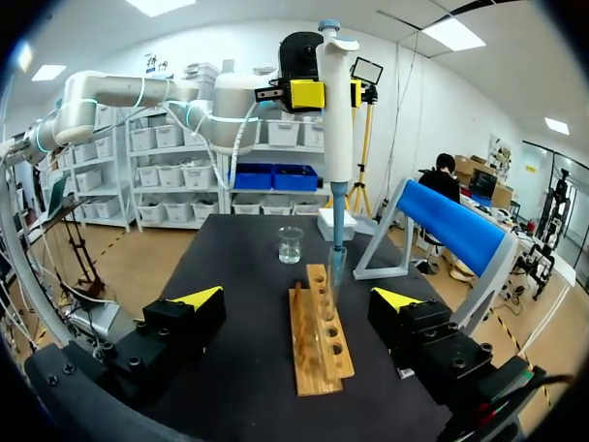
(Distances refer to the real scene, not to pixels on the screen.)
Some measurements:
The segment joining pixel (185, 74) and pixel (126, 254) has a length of 1.9 m.
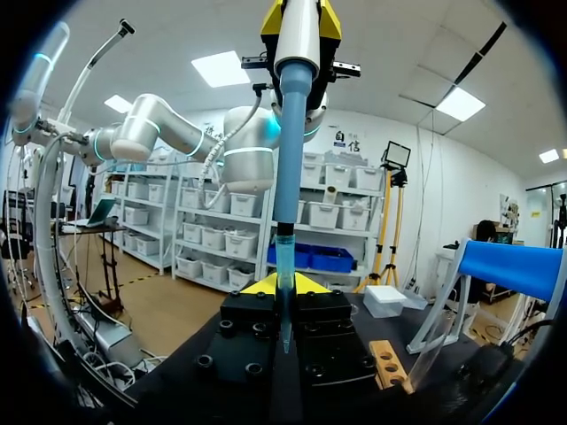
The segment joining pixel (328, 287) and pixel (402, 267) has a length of 1.1 m.
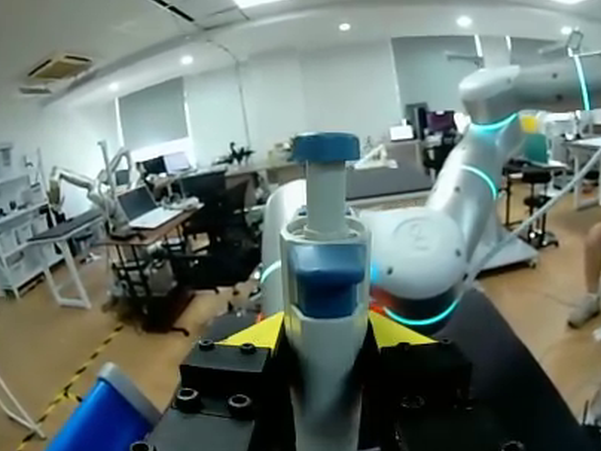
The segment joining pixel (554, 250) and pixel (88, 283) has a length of 4.7 m.
